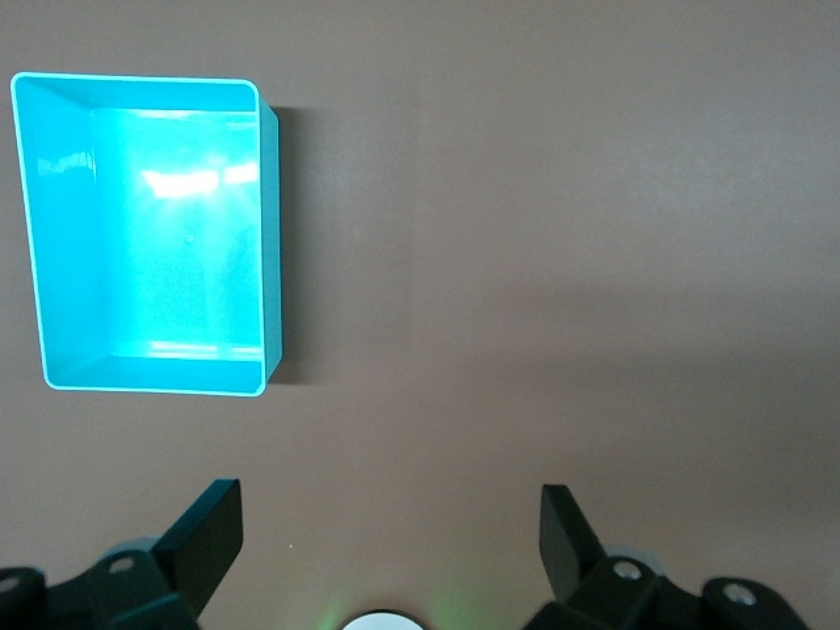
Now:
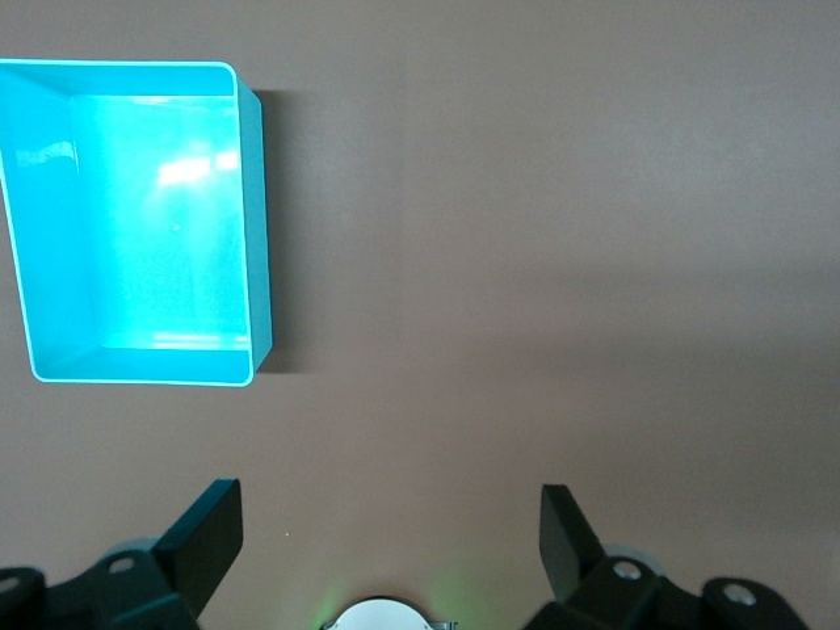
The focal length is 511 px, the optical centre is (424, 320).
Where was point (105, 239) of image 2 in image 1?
[119, 249]
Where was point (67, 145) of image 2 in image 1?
[86, 155]
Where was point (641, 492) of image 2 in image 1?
[643, 507]
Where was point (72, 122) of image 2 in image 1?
[92, 134]
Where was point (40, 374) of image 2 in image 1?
[51, 381]
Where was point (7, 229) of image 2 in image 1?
[22, 236]
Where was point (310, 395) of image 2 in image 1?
[318, 406]
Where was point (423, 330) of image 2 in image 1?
[431, 343]
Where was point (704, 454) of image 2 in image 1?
[705, 470]
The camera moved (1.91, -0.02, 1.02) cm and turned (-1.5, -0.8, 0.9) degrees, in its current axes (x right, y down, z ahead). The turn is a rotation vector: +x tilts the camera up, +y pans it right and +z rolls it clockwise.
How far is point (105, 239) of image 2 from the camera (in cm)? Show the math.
Match in image 1: (119, 249)
Lens distortion: small
Without the rotation = (119, 249) rotated by (1.5, 0.8, -0.9) degrees = (126, 241)
Parallax in x = 126 − 105 = 21 px
Pixels from centre = 126 − 424 = -298 px
Depth = (focal length × move right − pixels from centre × move ahead) ÷ parallax = (511 × 1.91 − (-298) × 1.02) ÷ 21 = (976.01 − (-303.96)) ÷ 21 = 1279.97 ÷ 21 = 61.0 cm
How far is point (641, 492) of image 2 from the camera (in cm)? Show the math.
Match in image 1: (643, 507)
Lens distortion: small
Without the rotation = (643, 507) rotated by (1.5, 0.8, -0.9) degrees = (652, 490)
Parallax in x = 652 − 641 = 11 px
Pixels from centre = 652 − 424 = 228 px
Depth = (focal length × move right − pixels from centre × move ahead) ÷ parallax = (511 × 1.91 − 228 × 1.02) ÷ 11 = (976.01 − 232.56) ÷ 11 = 743.45 ÷ 11 = 67.6 cm
